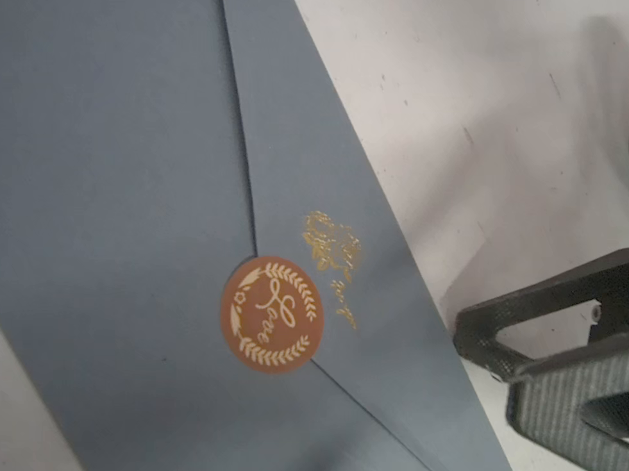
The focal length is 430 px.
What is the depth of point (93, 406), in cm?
9.5
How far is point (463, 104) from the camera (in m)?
0.195
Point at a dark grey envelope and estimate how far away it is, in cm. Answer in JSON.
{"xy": [84, 132], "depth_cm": 10.4}
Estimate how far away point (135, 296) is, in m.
0.104
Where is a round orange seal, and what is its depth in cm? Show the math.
Location: (271, 314)
Edges: (221, 315), (324, 315)
Size in pixels = 324 - 221 = 103 px
Physical size ≈ 3.1 cm
Distance = focal length * physical size / size in pixels = 430 * 3.1 / 103 = 12.9 cm
